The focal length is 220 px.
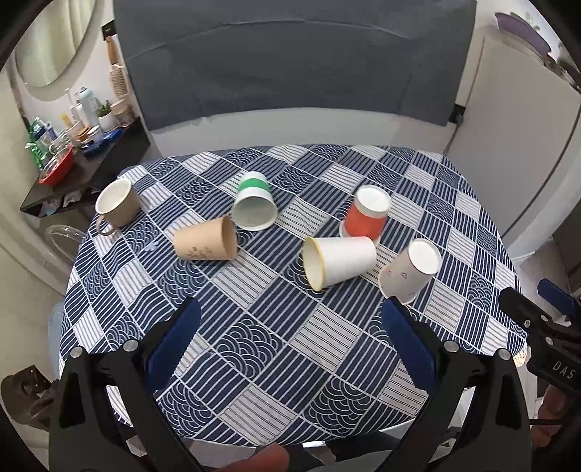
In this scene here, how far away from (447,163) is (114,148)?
0.987 meters

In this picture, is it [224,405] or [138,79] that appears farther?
[138,79]

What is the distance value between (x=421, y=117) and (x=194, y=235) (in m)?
0.834

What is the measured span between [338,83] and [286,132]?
25.3 centimetres

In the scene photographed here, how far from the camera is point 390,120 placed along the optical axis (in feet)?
2.195

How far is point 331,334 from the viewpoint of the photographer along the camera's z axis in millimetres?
277

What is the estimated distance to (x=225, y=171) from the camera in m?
0.464

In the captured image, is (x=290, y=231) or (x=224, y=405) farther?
(x=290, y=231)

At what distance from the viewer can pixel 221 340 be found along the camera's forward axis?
271mm

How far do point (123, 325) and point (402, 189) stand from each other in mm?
597

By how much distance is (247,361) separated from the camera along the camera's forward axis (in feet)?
0.839

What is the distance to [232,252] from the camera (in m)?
0.339

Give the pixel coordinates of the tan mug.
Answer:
(116,204)

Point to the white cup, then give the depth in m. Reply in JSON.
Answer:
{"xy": [337, 261], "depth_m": 0.273}

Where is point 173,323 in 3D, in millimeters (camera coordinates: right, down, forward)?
(-49, 37, 81)

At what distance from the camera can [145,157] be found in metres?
0.716

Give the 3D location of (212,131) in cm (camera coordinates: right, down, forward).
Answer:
(-26.9, -36.6, 68.3)

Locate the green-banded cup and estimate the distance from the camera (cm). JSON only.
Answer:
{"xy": [254, 207], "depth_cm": 35.2}

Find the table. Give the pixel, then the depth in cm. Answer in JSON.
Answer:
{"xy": [275, 410], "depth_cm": 21.7}

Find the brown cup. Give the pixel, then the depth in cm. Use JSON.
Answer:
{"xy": [205, 241], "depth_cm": 29.6}

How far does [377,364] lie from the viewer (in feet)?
0.816

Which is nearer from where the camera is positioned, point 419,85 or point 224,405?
point 224,405
